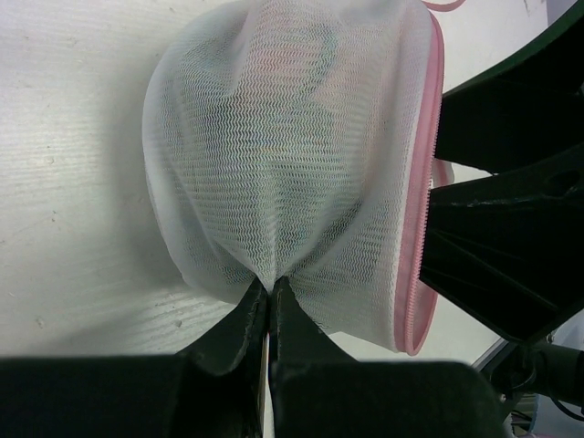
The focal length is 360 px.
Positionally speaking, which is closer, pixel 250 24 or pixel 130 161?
pixel 250 24

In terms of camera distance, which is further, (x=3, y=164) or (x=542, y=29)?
(x=542, y=29)

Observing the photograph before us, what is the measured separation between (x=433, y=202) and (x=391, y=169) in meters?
0.021

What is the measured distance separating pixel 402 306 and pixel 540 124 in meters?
0.120

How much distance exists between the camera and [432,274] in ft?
0.455

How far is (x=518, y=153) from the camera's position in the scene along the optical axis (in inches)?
7.11

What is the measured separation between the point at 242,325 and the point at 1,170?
12.7cm

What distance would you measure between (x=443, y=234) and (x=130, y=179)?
5.66 inches

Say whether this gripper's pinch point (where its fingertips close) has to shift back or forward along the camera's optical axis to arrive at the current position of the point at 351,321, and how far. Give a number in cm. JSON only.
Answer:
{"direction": "back", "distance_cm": 2.1}

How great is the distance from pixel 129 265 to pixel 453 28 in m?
0.389

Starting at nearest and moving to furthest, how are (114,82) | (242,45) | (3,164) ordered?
(242,45) → (3,164) → (114,82)

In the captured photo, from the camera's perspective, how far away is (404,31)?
0.128 m

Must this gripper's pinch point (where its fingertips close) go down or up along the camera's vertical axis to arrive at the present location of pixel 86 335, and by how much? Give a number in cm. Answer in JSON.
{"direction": "down", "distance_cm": 2.7}

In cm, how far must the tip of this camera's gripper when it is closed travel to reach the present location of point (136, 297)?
7.6

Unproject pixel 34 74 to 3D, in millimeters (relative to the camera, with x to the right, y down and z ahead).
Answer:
(-112, -63, 150)

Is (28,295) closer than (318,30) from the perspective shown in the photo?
No

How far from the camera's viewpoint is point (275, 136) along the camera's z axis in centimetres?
11.5

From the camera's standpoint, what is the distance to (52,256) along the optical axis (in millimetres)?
152

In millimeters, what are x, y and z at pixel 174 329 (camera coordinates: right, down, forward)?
(-64, 56, 185)

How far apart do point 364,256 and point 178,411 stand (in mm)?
94

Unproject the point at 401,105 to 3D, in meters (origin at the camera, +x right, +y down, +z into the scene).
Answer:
(0.035, -0.039, 0.119)

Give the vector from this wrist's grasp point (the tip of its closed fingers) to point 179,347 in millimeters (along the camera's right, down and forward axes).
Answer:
(-54, 41, 38)

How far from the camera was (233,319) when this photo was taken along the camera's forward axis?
95 mm

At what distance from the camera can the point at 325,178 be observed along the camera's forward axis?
0.120 metres

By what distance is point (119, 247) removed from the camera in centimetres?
16.9

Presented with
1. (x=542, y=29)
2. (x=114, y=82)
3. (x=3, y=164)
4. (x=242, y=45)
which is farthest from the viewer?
(x=542, y=29)

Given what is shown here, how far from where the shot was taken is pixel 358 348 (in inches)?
10.69
